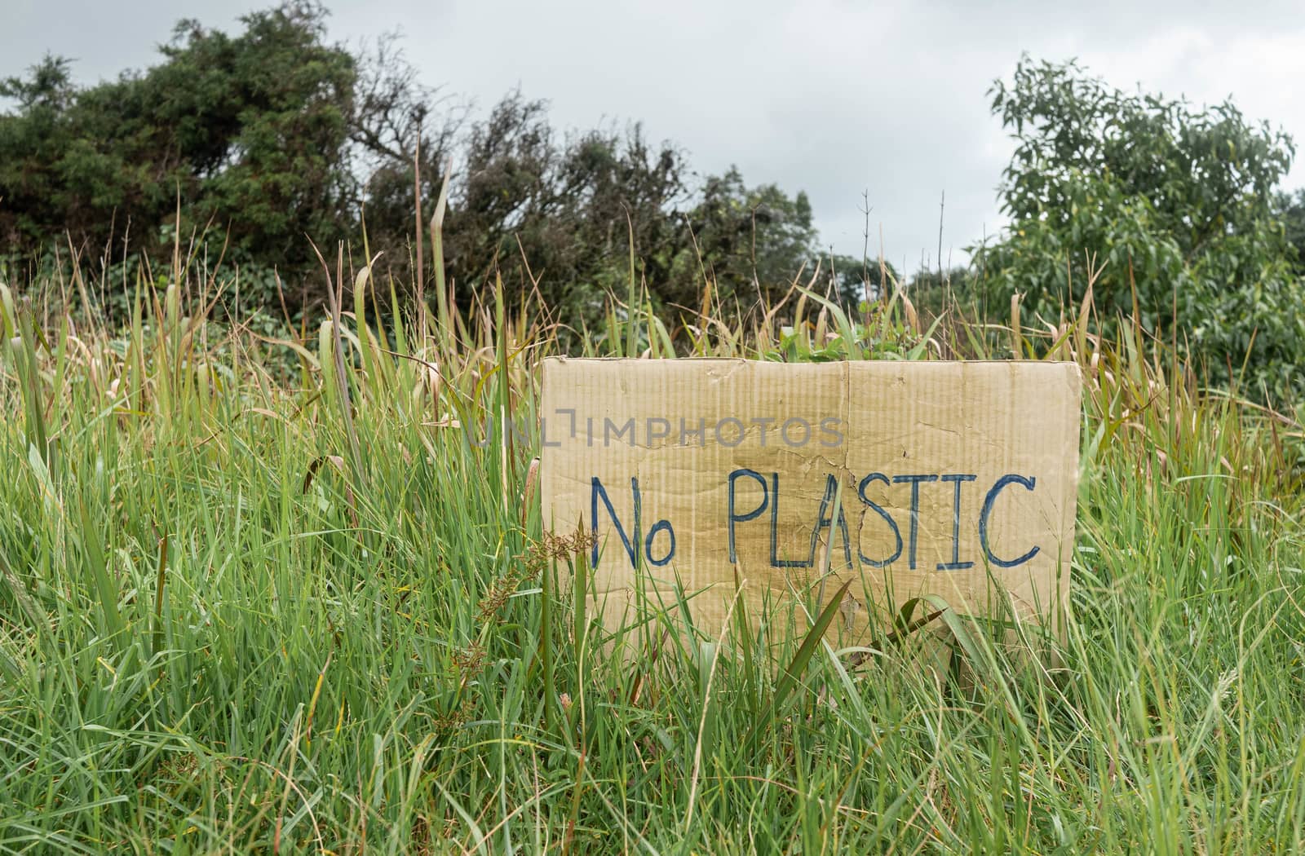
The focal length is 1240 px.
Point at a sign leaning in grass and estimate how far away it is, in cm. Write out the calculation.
Location: (815, 484)
Opposite edges: (541, 473), (1073, 492)
Span in pixels = sqrt((1073 - 541)**2 + (492 - 473)**2) = 532 px
True span ~ 74.0 cm
Depth = focal length * true span / span in pixels = 1240 * 74.0 / 532 = 172.5 cm
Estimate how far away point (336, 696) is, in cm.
158.3
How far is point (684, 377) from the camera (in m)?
1.723
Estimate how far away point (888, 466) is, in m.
1.724
